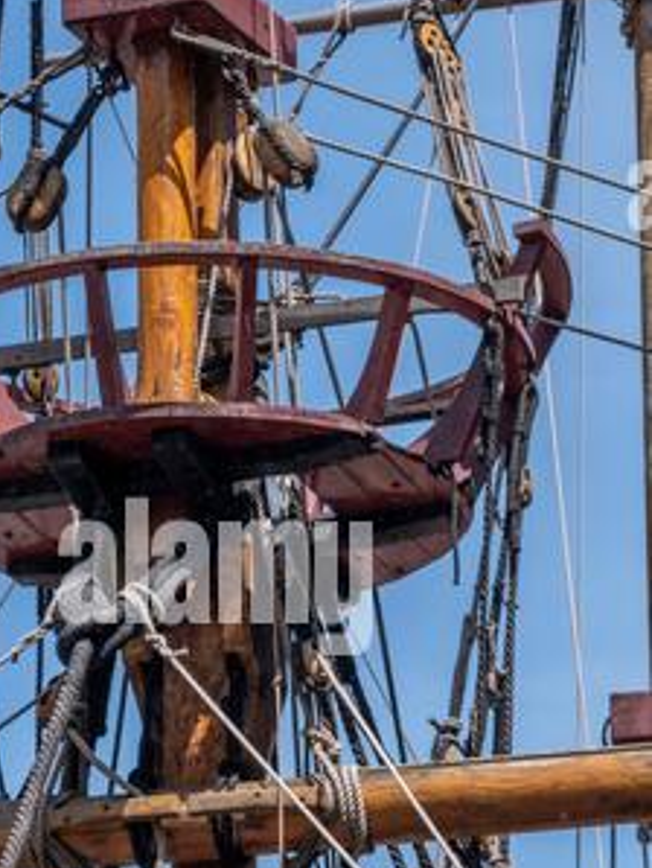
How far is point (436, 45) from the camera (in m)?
22.266
